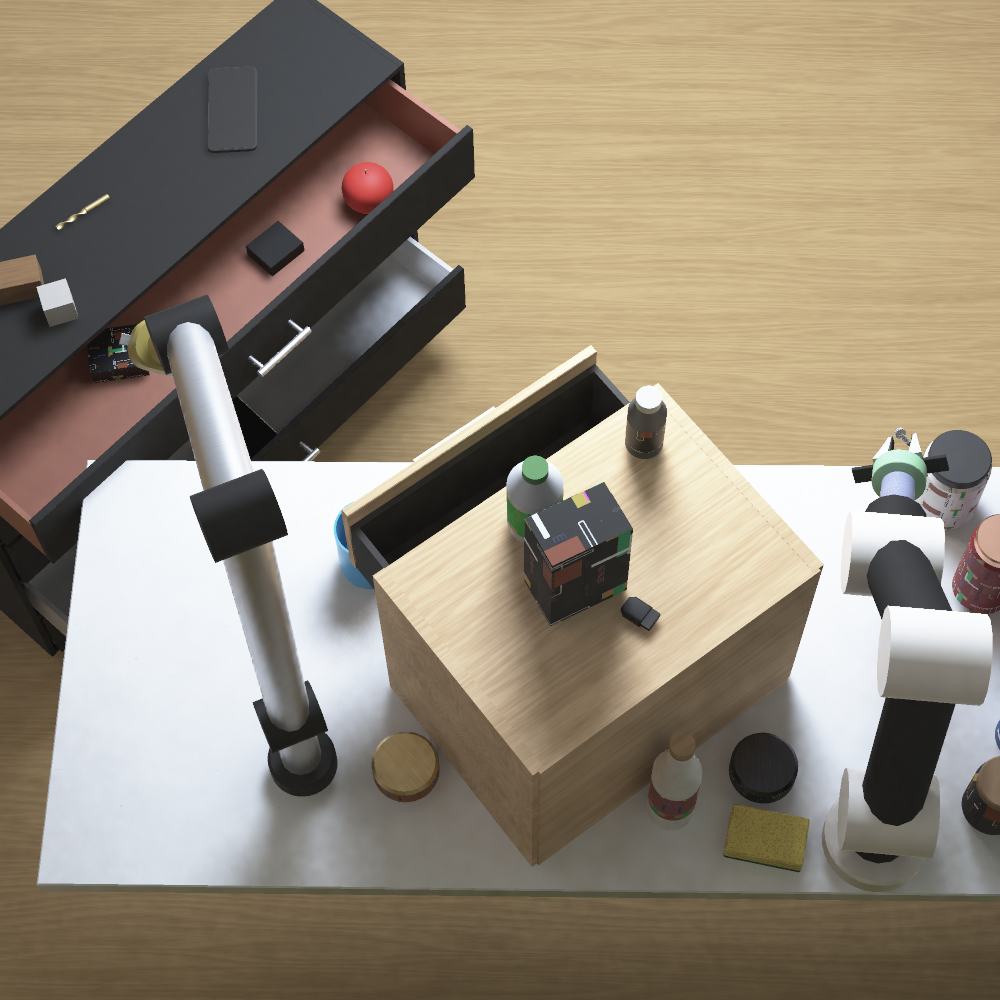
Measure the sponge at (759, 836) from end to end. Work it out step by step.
True size ~ 9.7 cm
Opposite edges: (728, 830), (805, 845)
Size in pixels = sqrt((805 - 728)**2 + (845 - 830)**2) = 78 px
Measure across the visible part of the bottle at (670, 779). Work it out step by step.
True size ~ 5.8 cm
Opposite edges: (651, 776), (699, 785)
Size in pixels = sqrt((699 - 651)**2 + (785 - 776)**2) = 49 px
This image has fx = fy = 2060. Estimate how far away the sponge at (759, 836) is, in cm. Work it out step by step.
Depth = focal length * true size / size in pixels = 2060 * 9.7 / 78 = 256.2 cm
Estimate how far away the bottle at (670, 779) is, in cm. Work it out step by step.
Depth = focal length * true size / size in pixels = 2060 * 5.8 / 49 = 243.8 cm
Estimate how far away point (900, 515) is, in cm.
244.1
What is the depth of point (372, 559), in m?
2.455
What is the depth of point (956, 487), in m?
2.667
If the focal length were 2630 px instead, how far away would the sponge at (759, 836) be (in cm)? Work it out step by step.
Depth = focal length * true size / size in pixels = 2630 * 9.7 / 78 = 327.1 cm
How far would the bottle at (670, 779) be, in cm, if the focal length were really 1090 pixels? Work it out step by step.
Depth = focal length * true size / size in pixels = 1090 * 5.8 / 49 = 129.0 cm
